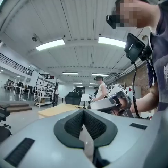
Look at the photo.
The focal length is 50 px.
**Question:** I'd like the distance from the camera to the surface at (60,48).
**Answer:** 1.87 m.

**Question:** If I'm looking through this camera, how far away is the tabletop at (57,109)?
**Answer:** 0.88 m.

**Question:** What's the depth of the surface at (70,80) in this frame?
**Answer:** 4.80 m.

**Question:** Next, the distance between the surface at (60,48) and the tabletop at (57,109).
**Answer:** 2.32 m.

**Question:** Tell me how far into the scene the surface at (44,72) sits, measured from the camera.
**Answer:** 6.27 m.

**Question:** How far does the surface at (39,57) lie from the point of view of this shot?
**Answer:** 2.24 m.

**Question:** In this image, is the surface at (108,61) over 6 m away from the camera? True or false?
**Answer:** False.

